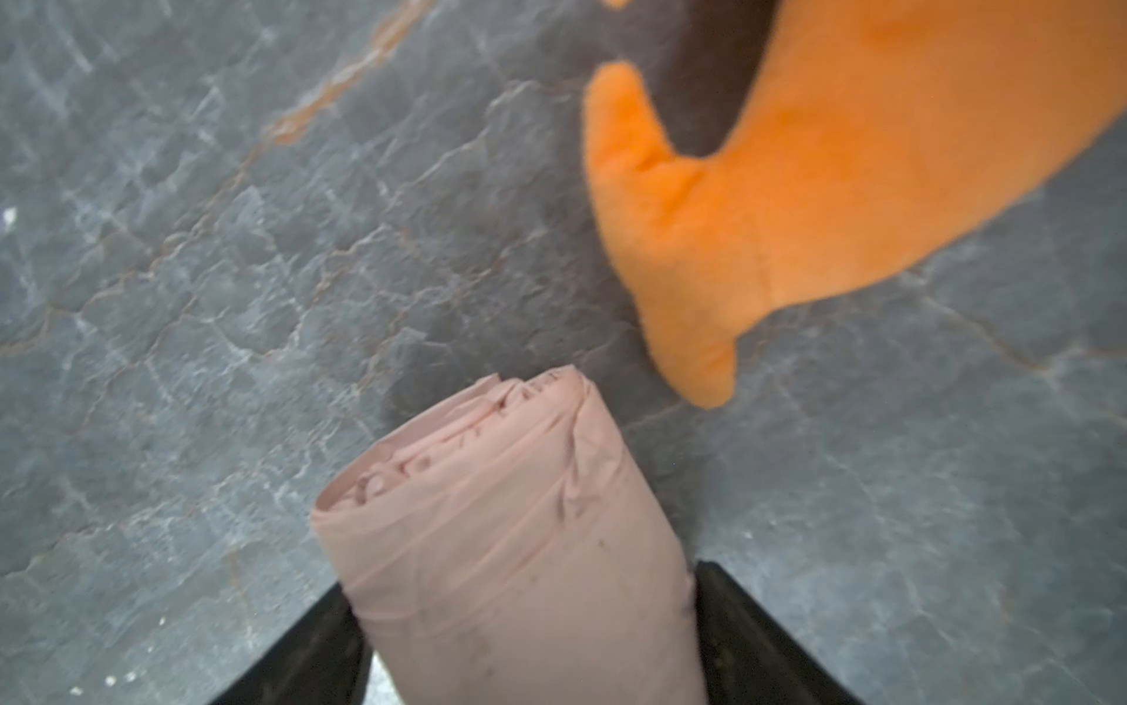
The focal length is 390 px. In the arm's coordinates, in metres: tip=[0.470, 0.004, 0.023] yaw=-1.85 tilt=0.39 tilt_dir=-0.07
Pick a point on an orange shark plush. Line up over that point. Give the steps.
Orange shark plush: at (917, 108)
Going straight down, the gripper lands at: (565, 549)
Gap right in the picture ≈ 0.050 m
Gap up in the picture ≈ 0.087 m
Picture right, in the arm's axes = (cos(yaw), sin(yaw)) = (cos(-1.85), sin(-1.85)) = (-0.276, -0.961)
Picture up, in the arm's axes = (-sin(yaw), cos(yaw)) = (0.961, -0.276)
Move = gap right × picture right + gap up × picture up = 0.050 × (-0.276, -0.961) + 0.087 × (0.961, -0.276) = (0.070, -0.072) m
Target = tip + move = (0.470, 0.004) + (0.070, -0.072) = (0.540, -0.068) m
Length of the move = √(0.070² + (-0.072)²) = 0.100 m
Lined up already (within 0.02 m)? 0.100 ≥ 0.02, so no
